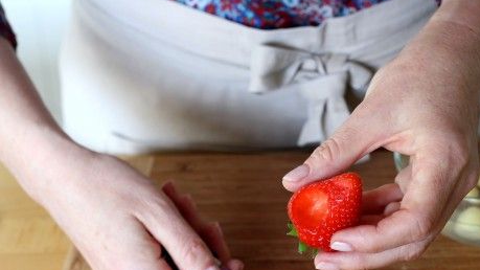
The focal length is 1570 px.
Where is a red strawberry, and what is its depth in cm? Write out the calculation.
Position in the image: (325, 209)
Edge pixels: (290, 234), (360, 178)
Size in the image = sqrt((360 - 290)^2 + (234 - 178)^2) = 90 px
Physical size ≈ 5.6 cm
Depth = focal length * physical size / size in the image = 1570 * 5.6 / 90 = 97.7 cm
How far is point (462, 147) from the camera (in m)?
0.98
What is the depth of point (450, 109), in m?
1.00
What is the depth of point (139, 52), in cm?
125.5
